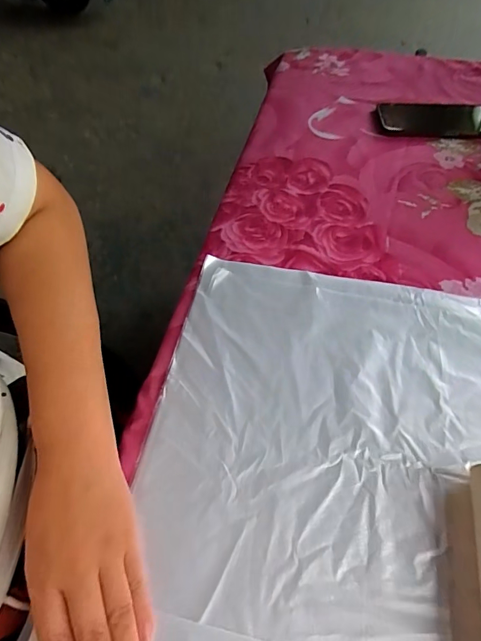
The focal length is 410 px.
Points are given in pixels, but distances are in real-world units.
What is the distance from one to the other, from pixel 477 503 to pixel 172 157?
1.430 metres

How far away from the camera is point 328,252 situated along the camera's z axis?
17.22 inches

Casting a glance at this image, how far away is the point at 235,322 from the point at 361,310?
0.120m

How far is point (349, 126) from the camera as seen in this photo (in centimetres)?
56.9

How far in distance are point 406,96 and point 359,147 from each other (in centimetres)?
14.2

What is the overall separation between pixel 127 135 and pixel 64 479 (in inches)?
59.84

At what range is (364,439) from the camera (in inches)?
12.96

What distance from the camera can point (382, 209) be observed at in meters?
0.469

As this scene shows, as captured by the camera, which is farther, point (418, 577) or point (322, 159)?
point (322, 159)

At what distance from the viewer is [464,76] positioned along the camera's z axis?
2.014 feet

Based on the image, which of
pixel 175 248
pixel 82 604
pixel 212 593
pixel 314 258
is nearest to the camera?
pixel 82 604

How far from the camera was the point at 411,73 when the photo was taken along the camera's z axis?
614 mm

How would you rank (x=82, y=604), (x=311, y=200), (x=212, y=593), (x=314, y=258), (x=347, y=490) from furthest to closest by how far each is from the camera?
(x=311, y=200) > (x=314, y=258) > (x=347, y=490) > (x=212, y=593) > (x=82, y=604)

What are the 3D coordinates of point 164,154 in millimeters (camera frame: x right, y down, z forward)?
(-284, -625, 1497)

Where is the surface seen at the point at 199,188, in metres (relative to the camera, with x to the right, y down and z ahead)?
(-0.139, -0.443, 1.349)

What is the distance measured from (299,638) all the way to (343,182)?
43.9 centimetres

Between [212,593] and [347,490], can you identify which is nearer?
[212,593]

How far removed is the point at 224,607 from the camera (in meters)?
0.269

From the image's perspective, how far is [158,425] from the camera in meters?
0.335

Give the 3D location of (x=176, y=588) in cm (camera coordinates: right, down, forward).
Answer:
(-4.2, 17.2, 27.5)

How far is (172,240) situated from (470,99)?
2.907 feet

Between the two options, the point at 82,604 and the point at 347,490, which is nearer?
the point at 82,604

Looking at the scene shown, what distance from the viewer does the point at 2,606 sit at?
281 mm
